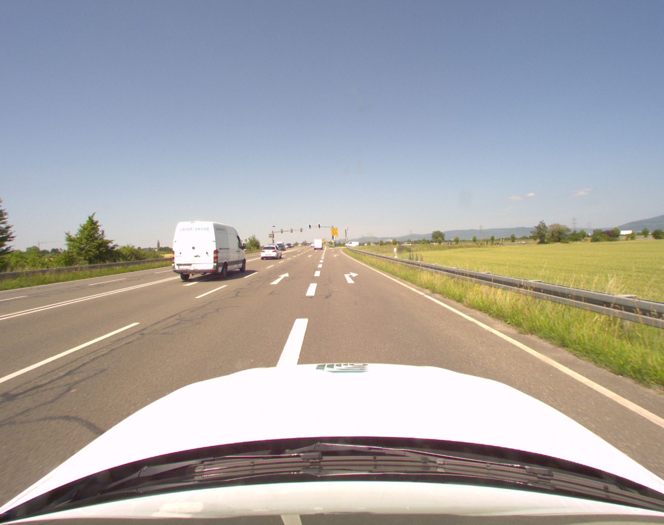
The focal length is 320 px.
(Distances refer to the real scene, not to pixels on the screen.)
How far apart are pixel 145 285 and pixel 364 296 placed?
31.9ft

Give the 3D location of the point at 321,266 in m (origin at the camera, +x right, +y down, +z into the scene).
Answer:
(-0.66, 0.27, 21.86)

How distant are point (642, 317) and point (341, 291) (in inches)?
291

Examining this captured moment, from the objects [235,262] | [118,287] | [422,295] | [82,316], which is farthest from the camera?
[235,262]

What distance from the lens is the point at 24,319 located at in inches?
285

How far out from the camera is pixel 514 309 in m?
5.98

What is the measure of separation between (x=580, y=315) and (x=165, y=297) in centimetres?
1026

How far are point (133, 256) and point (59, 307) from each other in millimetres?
29026

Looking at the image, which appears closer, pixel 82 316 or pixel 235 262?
pixel 82 316

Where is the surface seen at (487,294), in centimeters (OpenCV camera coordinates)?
(355, 71, 725)

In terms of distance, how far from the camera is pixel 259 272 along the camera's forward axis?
18.4 metres

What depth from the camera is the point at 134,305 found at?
8720mm

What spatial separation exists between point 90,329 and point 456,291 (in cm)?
830

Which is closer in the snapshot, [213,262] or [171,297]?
[171,297]

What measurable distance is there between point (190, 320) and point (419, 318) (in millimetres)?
4755

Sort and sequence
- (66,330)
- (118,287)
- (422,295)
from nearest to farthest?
(66,330) < (422,295) < (118,287)

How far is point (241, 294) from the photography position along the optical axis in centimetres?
1027

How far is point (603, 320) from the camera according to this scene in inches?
188

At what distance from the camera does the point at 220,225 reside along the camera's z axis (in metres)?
14.7

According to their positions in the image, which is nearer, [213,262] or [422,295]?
[422,295]

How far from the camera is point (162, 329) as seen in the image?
605cm

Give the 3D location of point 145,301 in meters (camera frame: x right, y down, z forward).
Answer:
(-5.30, 1.08, 9.27)

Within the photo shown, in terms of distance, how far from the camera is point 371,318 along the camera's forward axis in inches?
259
